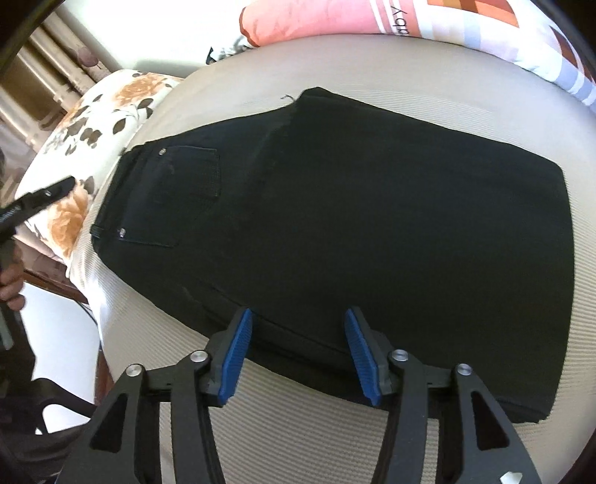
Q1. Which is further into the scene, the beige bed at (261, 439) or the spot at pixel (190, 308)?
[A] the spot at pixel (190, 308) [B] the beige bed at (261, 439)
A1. [A]

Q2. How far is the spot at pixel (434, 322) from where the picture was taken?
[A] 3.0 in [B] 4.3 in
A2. [B]

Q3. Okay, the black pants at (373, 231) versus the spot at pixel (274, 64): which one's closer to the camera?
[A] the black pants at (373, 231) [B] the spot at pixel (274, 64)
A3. [A]

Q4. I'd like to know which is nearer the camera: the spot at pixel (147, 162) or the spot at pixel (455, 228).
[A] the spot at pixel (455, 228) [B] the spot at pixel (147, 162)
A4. [A]

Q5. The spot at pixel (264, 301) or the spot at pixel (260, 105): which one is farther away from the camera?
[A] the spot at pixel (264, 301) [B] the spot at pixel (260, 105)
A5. [B]

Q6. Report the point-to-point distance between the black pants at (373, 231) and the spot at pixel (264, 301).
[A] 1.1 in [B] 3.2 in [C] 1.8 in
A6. [B]

